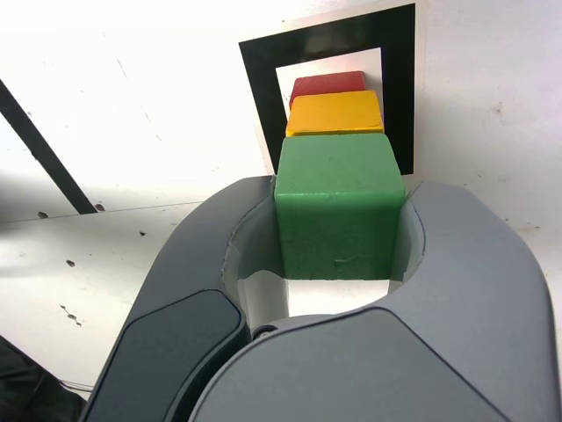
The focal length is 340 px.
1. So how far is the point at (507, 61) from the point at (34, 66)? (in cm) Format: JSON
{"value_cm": 29.1}
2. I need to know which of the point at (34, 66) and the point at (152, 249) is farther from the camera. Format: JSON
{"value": "point at (152, 249)"}
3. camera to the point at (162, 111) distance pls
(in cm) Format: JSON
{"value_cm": 23.4}
